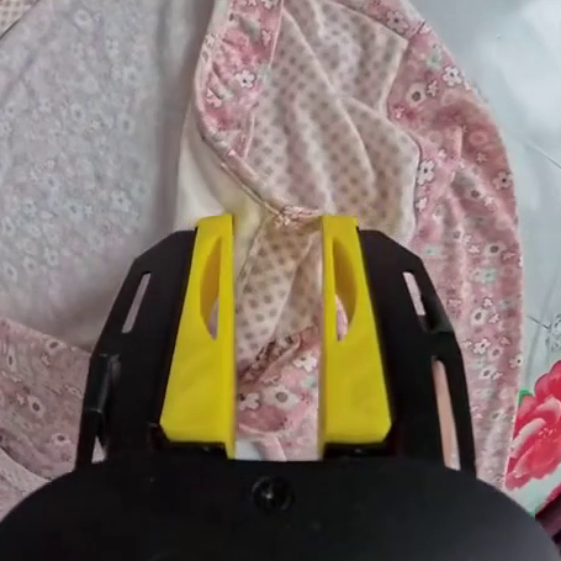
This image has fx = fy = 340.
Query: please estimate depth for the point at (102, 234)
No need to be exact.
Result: About 7 in from the camera.
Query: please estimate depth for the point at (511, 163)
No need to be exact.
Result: About 7 in from the camera.
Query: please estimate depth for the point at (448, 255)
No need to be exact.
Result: About 7 in from the camera.
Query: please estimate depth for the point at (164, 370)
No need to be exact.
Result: About 3 in from the camera.
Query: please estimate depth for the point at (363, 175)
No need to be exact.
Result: About 6 in from the camera.
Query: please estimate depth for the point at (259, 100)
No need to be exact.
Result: About 6 in from the camera.
